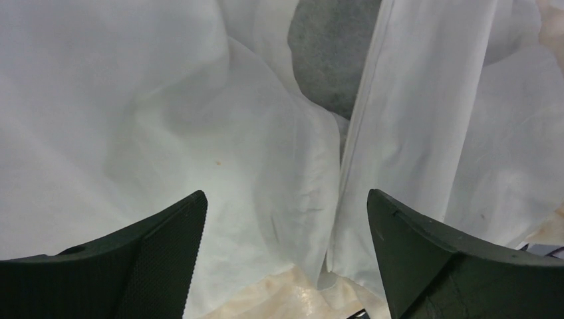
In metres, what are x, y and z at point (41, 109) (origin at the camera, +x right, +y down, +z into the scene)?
(-0.154, -0.031, 0.179)

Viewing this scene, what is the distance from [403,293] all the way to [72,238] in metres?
0.22

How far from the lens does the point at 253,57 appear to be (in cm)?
21.8

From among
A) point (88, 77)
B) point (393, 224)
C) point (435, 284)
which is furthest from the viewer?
point (88, 77)

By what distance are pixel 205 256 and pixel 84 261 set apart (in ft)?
0.69

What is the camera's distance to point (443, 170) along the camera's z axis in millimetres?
244

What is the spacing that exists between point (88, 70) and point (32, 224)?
0.367ft

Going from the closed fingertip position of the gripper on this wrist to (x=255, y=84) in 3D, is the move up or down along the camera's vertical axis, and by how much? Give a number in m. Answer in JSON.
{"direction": "up", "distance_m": 0.078}

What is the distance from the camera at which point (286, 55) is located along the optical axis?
23.6 centimetres

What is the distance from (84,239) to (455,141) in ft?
1.00

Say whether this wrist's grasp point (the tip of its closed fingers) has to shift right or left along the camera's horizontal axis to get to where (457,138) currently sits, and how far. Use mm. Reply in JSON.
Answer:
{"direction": "right", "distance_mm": 144}

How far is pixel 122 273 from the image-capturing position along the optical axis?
7.3 centimetres

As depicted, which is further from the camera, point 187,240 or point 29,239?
point 29,239

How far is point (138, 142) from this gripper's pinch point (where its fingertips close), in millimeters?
127

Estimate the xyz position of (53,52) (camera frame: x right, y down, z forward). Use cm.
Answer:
(-14.3, -6.5, 17.4)

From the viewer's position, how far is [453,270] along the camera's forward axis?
7.1 cm

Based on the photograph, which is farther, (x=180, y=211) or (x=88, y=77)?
(x=88, y=77)

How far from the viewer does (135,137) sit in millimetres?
206

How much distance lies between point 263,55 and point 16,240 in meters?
0.22

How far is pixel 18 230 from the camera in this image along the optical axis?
0.19 meters

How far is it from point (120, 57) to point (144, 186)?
0.09 meters

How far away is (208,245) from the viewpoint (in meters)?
0.26

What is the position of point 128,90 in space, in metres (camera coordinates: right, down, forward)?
(-0.109, -0.047, 0.196)

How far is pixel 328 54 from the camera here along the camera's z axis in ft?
0.83

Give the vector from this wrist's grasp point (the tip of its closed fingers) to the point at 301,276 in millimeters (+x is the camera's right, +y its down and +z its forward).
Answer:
(17, 112, 173)

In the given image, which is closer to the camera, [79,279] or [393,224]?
[79,279]

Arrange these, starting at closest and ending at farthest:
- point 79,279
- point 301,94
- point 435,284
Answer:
point 79,279, point 435,284, point 301,94
